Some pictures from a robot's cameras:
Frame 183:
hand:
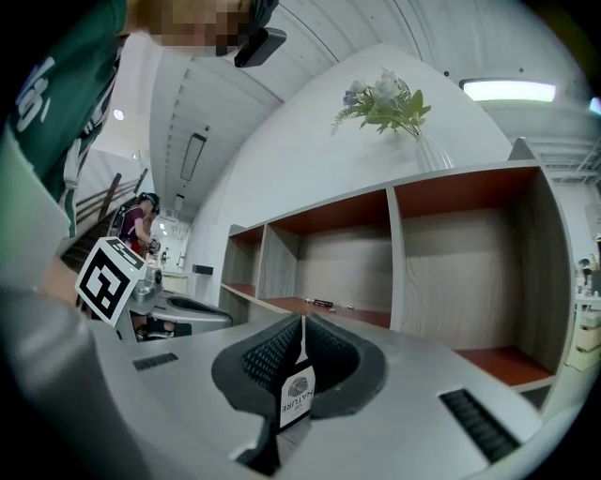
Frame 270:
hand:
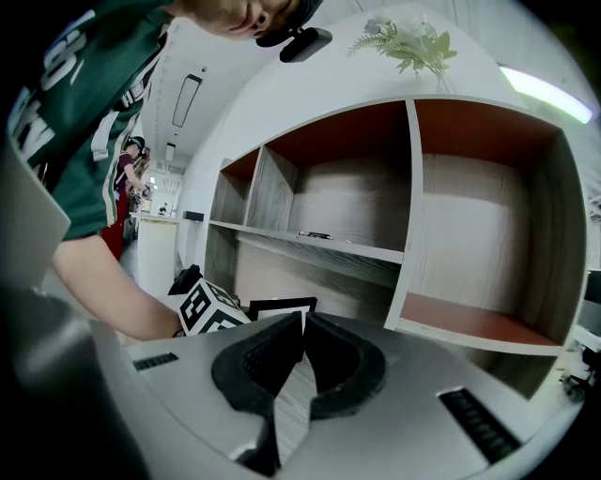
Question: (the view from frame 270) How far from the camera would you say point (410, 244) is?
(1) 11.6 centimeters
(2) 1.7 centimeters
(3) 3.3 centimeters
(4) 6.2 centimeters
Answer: (1) 11.6 centimeters

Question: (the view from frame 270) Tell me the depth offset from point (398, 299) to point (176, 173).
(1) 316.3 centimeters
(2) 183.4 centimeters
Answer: (1) 316.3 centimeters

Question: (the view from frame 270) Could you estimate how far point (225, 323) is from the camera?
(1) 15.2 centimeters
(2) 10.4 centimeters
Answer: (1) 15.2 centimeters

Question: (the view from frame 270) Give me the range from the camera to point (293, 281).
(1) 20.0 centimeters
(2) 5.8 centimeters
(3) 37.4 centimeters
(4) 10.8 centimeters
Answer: (3) 37.4 centimeters

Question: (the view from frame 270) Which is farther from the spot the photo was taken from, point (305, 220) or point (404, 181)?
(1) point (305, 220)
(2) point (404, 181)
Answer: (1) point (305, 220)

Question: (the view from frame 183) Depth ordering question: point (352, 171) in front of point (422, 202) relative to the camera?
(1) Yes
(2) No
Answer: (2) No

